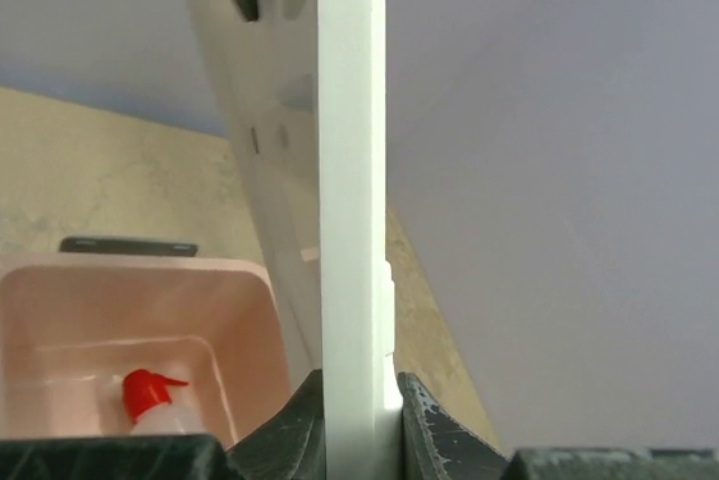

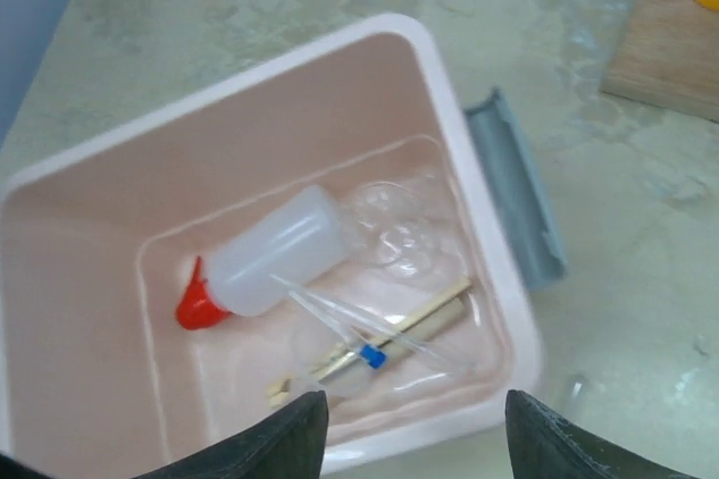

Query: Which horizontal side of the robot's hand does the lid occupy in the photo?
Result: right
